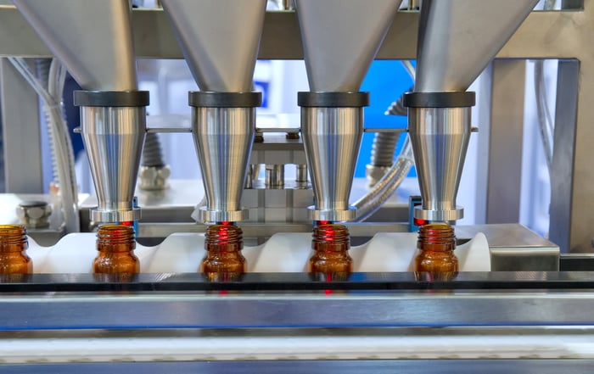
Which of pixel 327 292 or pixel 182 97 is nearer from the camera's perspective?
pixel 327 292

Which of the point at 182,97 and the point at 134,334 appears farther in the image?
the point at 182,97

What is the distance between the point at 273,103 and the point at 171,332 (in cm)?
302

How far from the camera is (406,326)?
0.52m

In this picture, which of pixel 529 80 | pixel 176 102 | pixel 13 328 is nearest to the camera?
pixel 13 328

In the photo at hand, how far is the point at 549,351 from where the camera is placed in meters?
0.52

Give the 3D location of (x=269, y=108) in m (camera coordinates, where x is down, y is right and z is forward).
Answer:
(-0.40, -0.14, 3.48)

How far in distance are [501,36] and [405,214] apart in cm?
65

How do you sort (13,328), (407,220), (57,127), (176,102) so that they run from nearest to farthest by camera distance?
(13,328) < (57,127) < (407,220) < (176,102)

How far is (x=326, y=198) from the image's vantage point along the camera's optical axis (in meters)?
0.56

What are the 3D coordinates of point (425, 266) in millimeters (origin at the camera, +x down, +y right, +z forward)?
(68, 110, 581)

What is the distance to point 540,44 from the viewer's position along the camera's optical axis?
703mm

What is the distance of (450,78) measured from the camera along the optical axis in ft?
1.79

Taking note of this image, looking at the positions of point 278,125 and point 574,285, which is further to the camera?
point 278,125

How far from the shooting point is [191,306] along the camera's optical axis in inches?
20.4

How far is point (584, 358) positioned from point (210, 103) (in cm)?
35

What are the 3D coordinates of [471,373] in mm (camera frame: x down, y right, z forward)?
(141, 132, 512)

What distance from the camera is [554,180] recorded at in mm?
802

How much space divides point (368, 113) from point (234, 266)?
7.97ft

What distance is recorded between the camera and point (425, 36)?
1.80 feet

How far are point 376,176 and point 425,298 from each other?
0.77m

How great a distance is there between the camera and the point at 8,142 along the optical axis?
1.17 meters

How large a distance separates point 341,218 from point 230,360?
0.47 feet
